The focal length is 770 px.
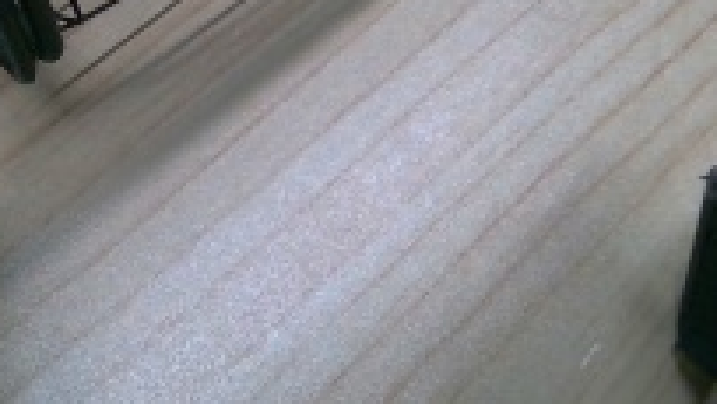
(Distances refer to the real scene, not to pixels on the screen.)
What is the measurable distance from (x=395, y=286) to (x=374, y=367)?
11 millimetres

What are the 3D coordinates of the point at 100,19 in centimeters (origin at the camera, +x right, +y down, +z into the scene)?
(-4.0, -2.8, 11.3)

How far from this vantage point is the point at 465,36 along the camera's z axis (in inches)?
4.74

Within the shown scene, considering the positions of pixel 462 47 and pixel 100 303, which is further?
pixel 462 47

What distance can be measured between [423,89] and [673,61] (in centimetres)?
3.9

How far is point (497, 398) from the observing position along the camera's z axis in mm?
99

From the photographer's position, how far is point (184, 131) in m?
0.107

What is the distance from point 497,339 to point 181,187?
0.151ft

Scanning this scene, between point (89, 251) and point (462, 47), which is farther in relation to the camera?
point (462, 47)

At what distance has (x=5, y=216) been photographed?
9.9 centimetres

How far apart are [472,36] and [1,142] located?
73 millimetres

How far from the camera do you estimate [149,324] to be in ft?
0.315

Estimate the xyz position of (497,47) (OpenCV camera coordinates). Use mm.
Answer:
(21, -24, 120)

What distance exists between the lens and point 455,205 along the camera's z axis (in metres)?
0.109

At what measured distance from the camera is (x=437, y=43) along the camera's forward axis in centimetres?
11.9

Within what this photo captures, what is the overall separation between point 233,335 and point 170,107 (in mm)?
35

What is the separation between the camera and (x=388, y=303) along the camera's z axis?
0.102m

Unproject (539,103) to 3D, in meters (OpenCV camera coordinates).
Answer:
(0.026, -0.015, 0.117)

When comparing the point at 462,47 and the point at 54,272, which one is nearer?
the point at 54,272

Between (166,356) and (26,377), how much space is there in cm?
1.8

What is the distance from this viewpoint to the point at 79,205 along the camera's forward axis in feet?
0.331
